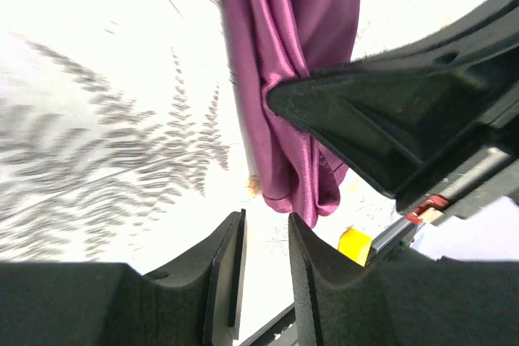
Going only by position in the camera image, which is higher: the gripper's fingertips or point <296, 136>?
point <296, 136>
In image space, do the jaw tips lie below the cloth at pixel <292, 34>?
yes
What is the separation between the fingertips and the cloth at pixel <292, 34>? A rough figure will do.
8 cm
